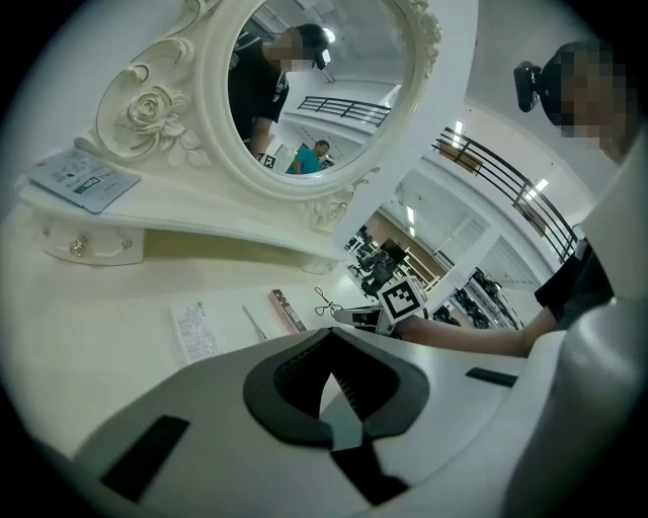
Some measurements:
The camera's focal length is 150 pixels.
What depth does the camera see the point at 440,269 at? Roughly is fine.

12ft

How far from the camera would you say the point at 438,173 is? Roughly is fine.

7ft

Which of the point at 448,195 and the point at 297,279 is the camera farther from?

the point at 448,195

